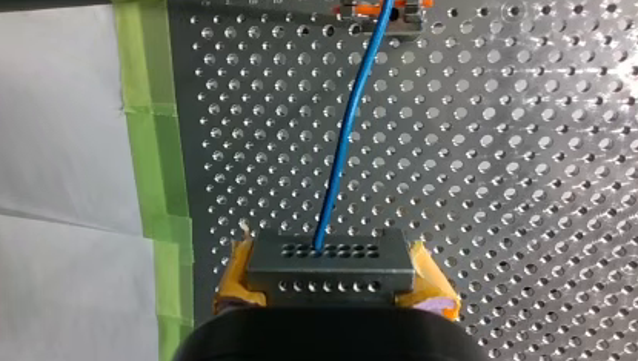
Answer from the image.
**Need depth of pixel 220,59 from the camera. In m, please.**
0.380 meters.

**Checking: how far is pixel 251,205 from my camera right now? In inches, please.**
16.0 inches.

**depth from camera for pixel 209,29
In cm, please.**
37.6 centimeters.

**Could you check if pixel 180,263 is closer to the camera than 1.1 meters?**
Yes.

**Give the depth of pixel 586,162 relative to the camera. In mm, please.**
334 millimeters.

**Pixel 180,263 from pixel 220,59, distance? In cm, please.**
19.6 centimeters.

